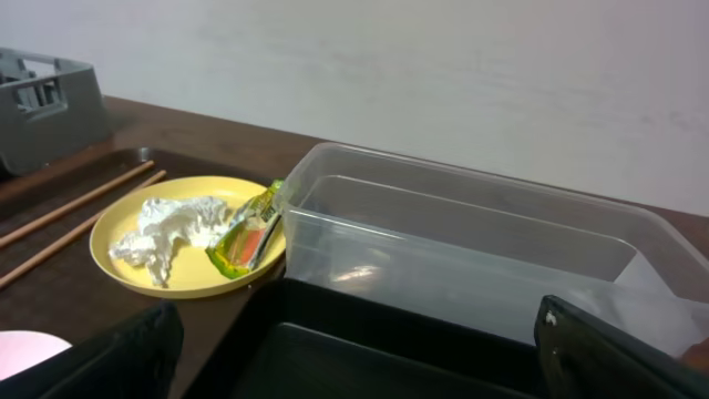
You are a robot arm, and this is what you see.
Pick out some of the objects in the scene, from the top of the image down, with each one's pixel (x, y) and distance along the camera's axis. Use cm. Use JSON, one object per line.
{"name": "gray plastic basket", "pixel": [51, 108], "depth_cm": 45.3}
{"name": "crumpled white plastic", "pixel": [201, 222], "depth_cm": 35.4}
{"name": "wooden chopstick", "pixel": [28, 228], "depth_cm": 33.9}
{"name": "clear plastic container", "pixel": [470, 248], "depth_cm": 36.9}
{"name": "green snack wrapper", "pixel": [240, 249], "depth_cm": 33.9}
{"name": "wooden chopstick", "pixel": [30, 264], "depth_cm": 30.1}
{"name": "yellow plate", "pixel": [193, 275], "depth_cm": 31.7}
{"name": "dark brown tray", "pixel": [68, 297], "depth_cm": 28.1}
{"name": "black tray", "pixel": [291, 339], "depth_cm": 27.5}

